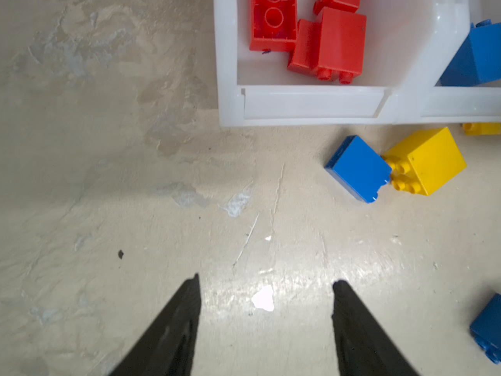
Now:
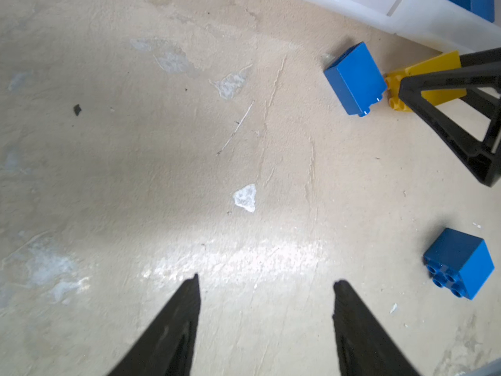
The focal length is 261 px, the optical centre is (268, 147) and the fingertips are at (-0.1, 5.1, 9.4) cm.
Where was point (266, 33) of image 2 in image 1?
[263, 148]
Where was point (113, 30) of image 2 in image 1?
[138, 186]
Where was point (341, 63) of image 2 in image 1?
[339, 159]
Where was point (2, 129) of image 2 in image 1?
[74, 280]
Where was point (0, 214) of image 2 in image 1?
[80, 342]
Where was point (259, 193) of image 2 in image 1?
[275, 293]
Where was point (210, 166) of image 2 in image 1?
[228, 277]
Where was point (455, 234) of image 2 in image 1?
out of view
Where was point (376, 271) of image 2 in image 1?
[412, 350]
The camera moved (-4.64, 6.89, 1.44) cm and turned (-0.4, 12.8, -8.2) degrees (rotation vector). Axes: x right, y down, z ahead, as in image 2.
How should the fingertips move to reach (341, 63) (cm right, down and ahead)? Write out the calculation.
Same point in image 1: (339, 159)
Lens distortion: small
With the camera's turn undone = (339, 159) rotated by (0.4, -12.8, 8.2) degrees = (277, 162)
Parallax in y = 162 - 63 = 99 px
Pixels from centre = 162 - 147 = 15 px
Depth = (focal length * move down - pixels from centre * move ahead) / parallax = (261 * 6.89 - 15 * 1.44) / 99 = (1798.29 - 21.6) / 99 = 1776.69 / 99 = 17.9 cm
Right of the camera: about 5.0 cm
Down from the camera: about -5.4 cm
From the fingertips = (right, down, depth) - fingertips = (5.0, -5.4, 17.9) - (-0.1, 5.1, 9.4) = (5.1, -10.5, 8.5) cm
Would the fingertips close on that exact spot? no
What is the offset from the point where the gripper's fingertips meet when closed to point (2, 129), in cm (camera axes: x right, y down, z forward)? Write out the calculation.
Same point in image 1: (74, 280)
Lens distortion: small, but non-square pixels can throw off triangulation
Depth: about 12.7 cm
Right of the camera = (x - centre x) * depth / focal length = (2 - 268) * 12.7 / 261 = -12.9 cm
Down from the camera = (y - centre y) * depth / focal length = (129 - 147) * 12.7 / 261 = -0.9 cm
From the fingertips = (right, down, depth) - fingertips = (-12.9, -0.9, 12.7) - (-0.1, 5.1, 9.4) = (-12.8, -6.0, 3.3) cm
Would the fingertips close on that exact spot? no
